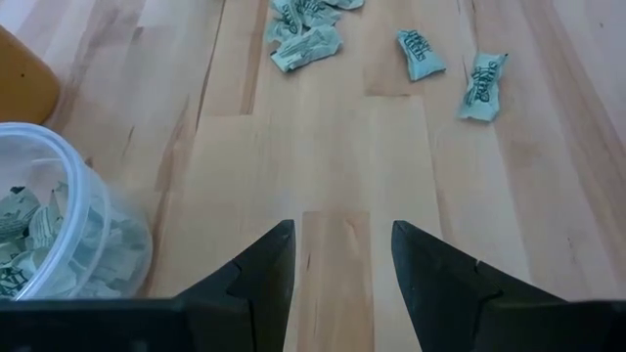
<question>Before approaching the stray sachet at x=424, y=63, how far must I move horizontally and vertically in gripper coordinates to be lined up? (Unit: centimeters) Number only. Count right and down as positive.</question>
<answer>7.3, -5.6</answer>
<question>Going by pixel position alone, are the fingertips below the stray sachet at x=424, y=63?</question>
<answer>yes</answer>
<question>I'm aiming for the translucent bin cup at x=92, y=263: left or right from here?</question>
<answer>left</answer>
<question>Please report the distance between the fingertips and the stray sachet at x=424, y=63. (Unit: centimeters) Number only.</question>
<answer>18.5</answer>
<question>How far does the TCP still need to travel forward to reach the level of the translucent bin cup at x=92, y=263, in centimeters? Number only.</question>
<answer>2.6</answer>
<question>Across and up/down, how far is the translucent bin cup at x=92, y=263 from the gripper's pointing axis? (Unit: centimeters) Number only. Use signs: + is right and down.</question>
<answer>-11.4, 3.1</answer>
